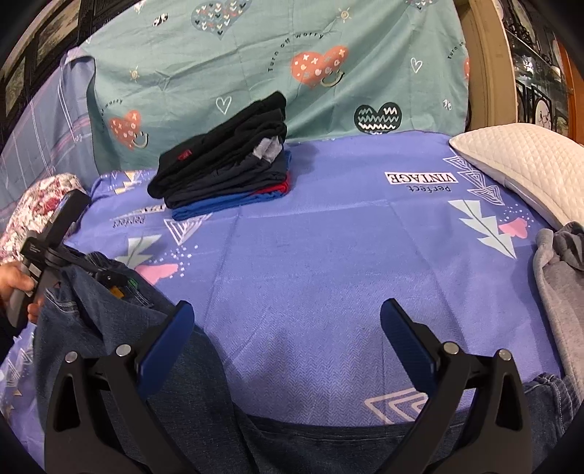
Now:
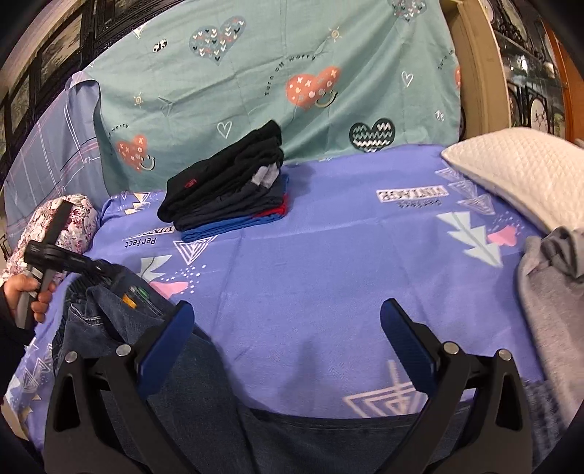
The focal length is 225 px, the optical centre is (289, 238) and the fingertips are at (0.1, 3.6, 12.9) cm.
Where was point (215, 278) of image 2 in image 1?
[209, 260]
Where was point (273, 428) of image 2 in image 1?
[280, 441]
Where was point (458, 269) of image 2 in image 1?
[475, 258]
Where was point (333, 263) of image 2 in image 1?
[341, 245]
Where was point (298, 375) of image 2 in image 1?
[305, 374]
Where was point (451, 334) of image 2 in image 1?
[475, 325]
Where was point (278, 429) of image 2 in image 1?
[286, 443]
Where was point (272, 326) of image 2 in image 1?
[272, 316]
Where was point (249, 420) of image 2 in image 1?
[250, 431]
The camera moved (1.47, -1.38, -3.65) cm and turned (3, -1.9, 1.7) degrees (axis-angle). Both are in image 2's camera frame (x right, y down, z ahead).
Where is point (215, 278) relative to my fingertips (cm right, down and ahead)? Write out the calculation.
Match in image 1: (209, 260)
Lens distortion: small
Corrected for the turn = (209, 260) rotated by (-3, 1.9, -1.7) degrees = (218, 274)
Parallax in y = 274 - 278 = -4 px, too small to triangulate
Estimated depth ~ 33.4 cm
Right of the camera ~ -11.4 cm
Down from the camera ~ 6.2 cm
Offset = (right, down, depth) - fingertips = (-11.4, 6.2, 33.4) - (0.1, 3.6, 12.9) = (-11.5, 2.6, 20.5) cm
Between the fingers? no
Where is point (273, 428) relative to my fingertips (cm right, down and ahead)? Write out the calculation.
Match in image 1: (280, 441)
Lens distortion: too large to triangulate
Estimated depth ~ 13.7 cm
Right of the camera ~ -1.3 cm
Down from the camera ~ 15.8 cm
Offset = (right, down, depth) - fingertips = (-1.3, 15.8, 13.7) - (0.1, 3.6, 12.9) = (-1.4, 12.2, 0.8) cm
Between the fingers? no
